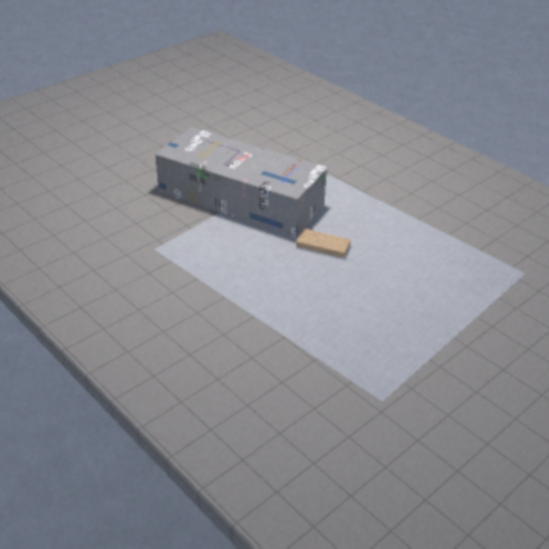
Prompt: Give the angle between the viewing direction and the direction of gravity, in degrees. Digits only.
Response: 51

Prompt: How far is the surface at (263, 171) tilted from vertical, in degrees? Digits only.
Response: 90

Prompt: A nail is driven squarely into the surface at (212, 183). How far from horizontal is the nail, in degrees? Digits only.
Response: 0

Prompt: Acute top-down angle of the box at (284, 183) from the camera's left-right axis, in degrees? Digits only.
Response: 28

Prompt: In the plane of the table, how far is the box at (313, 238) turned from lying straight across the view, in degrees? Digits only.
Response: 20

